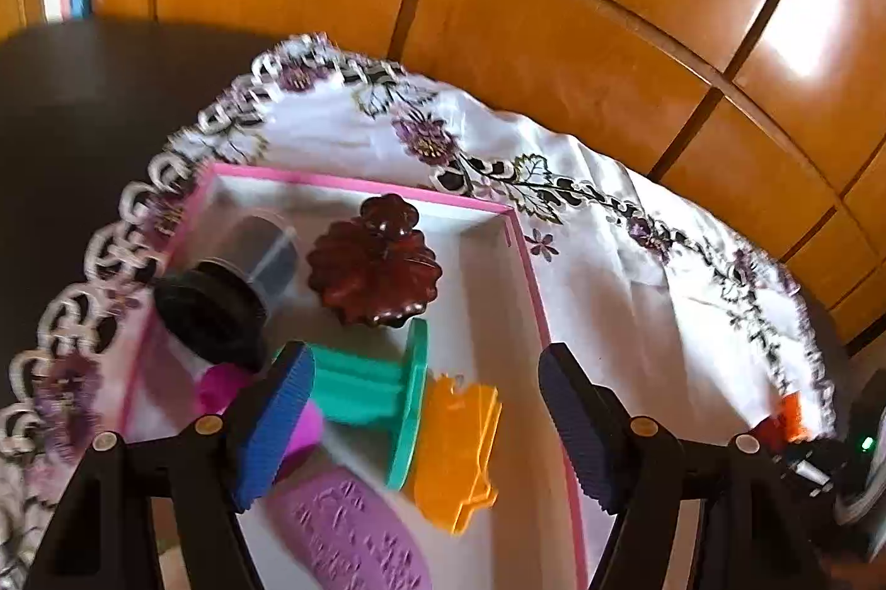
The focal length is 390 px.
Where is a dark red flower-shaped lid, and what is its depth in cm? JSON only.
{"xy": [375, 269], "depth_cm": 17.7}
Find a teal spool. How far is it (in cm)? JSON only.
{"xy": [378, 395], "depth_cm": 14.0}
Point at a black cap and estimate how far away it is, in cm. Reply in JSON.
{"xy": [220, 307], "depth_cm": 13.6}
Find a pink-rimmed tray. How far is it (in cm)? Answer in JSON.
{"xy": [522, 266], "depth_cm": 21.6}
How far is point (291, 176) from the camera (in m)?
0.215
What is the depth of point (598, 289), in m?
0.266
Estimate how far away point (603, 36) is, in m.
0.355
